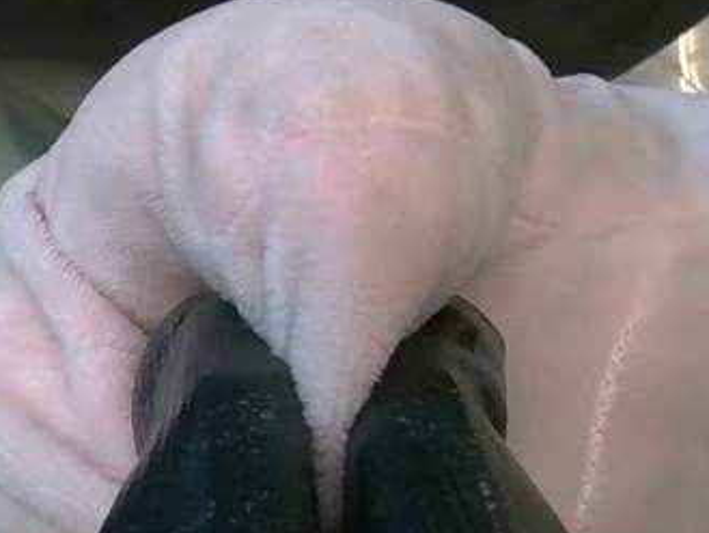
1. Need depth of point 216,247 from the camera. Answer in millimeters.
80 mm
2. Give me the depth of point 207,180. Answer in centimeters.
8.2 cm
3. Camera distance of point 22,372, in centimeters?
10.8 cm
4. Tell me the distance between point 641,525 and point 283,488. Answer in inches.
2.8 in
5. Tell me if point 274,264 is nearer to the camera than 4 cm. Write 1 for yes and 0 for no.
0
